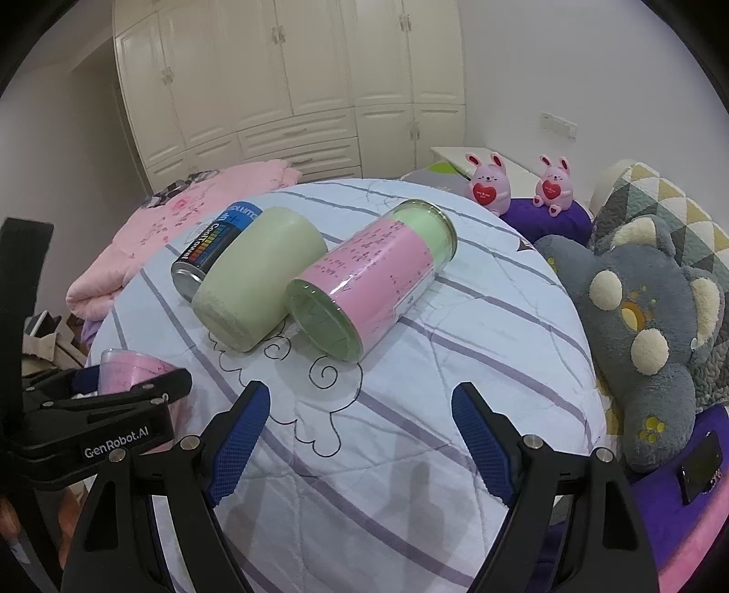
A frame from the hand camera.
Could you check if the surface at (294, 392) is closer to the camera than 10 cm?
no

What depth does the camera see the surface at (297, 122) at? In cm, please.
147.4 cm

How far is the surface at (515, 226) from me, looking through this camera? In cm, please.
58.4 cm

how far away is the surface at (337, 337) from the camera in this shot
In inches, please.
6.6 in

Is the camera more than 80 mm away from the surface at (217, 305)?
yes

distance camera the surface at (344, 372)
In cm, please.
18.5 cm

